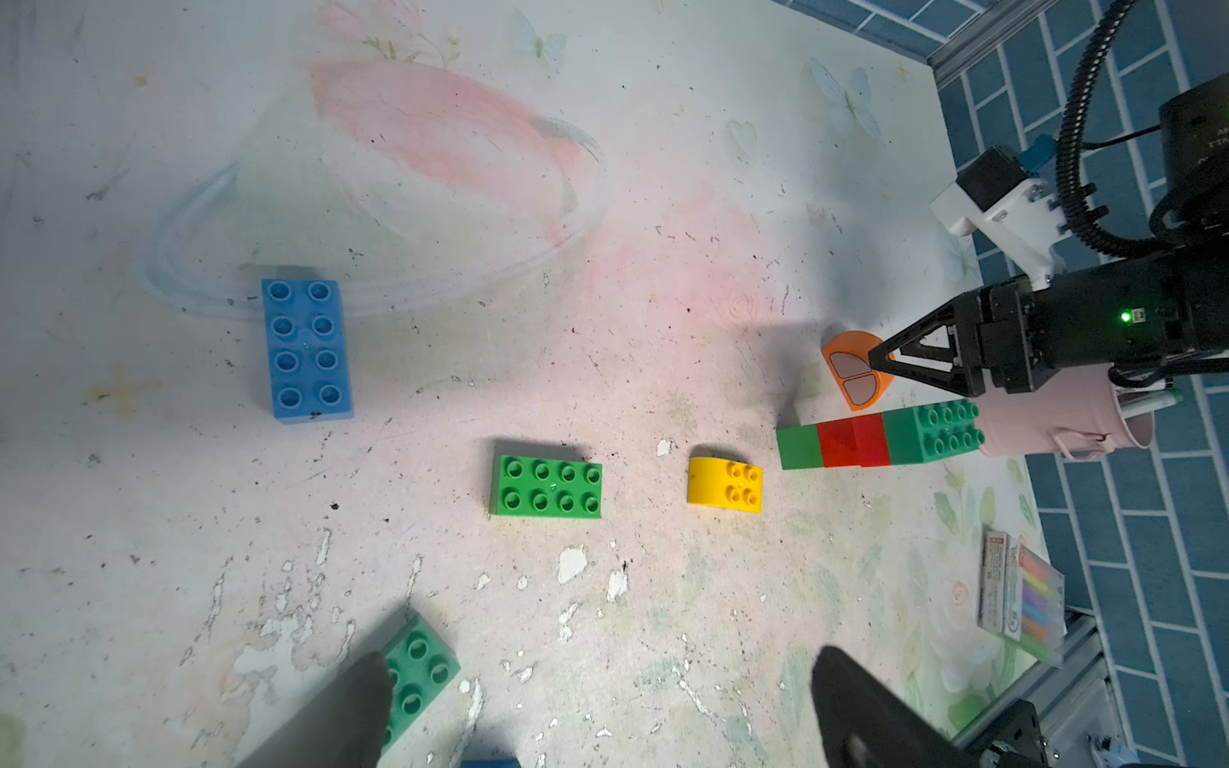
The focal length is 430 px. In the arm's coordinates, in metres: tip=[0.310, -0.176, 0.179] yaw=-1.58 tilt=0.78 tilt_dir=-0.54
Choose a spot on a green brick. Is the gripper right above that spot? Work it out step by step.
Green brick: at (425, 665)
Spot straight below the gripper: (467, 560)
Error right in the image ≈ -0.021 m
Error up in the image ≈ -0.042 m
Image right, in the arm's axes = (cos(yaw), sin(yaw)) = (cos(-1.58), sin(-1.58)) = (-0.009, -1.000)
Image up, in the arm's axes = (-sin(yaw), cos(yaw)) = (1.000, -0.009)
Move = error right × image right + error up × image up = -0.021 × (-0.009, -1.000) + (-0.042) × (1.000, -0.009) = (-0.042, 0.021) m
New position = tip + move = (0.310, -0.176) + (-0.042, 0.021) = (0.268, -0.155) m
Length of the move = √((-0.042)² + 0.021²) = 0.047 m
Lined up (within 0.02 m)? 0.047 ≥ 0.02, so no
